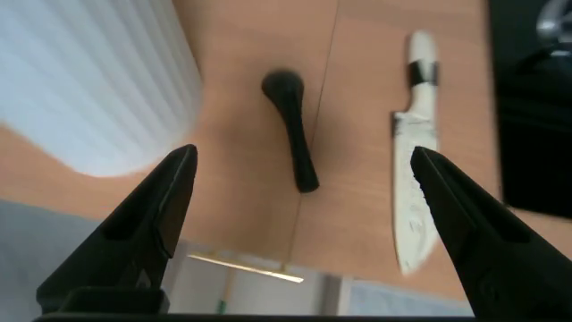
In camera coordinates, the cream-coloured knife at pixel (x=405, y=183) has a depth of 26cm.
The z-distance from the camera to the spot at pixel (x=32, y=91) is 16cm.
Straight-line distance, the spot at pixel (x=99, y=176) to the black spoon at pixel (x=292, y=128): 18cm.
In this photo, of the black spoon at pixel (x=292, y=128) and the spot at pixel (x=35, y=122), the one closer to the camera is the spot at pixel (x=35, y=122).
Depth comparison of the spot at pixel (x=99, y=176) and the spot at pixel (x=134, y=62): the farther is the spot at pixel (x=99, y=176).
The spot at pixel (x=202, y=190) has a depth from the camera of 25cm.
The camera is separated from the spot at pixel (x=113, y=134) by 22cm.
